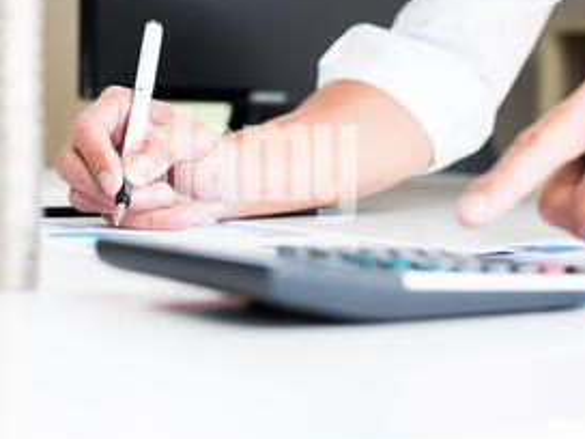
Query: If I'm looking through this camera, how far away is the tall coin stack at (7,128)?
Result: 27.3 inches
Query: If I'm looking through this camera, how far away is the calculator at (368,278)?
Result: 25.8 inches
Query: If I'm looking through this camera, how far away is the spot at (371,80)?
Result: 47.2 inches
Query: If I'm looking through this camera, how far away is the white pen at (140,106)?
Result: 39.8 inches
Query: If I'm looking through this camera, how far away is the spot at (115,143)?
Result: 40.8 inches
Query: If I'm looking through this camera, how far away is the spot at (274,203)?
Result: 44.6 inches
